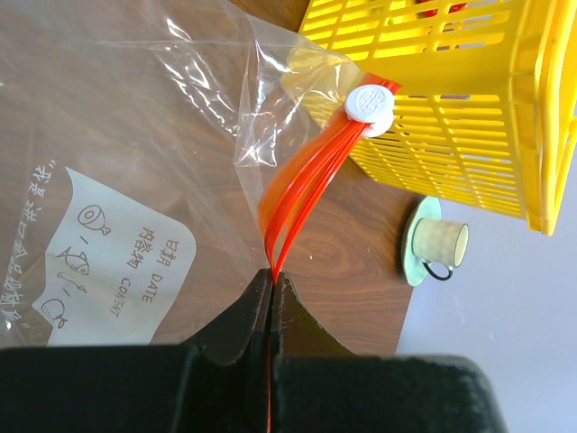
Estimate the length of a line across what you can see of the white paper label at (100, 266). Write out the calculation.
True span ~ 11.0 cm
Endpoints: (46, 253), (181, 287)
Apparent span = sqrt((181 - 46)**2 + (287 - 253)**2) = 139 px
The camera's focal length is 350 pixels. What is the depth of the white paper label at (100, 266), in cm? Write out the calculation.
Distance = focal length * true span / apparent span = 350 * 11.0 / 139 = 27.7 cm
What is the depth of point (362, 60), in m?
0.28
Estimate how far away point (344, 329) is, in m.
0.57
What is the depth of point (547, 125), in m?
0.21
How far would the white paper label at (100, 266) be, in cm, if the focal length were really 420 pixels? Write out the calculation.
Distance = focal length * true span / apparent span = 420 * 11.0 / 139 = 33.2 cm
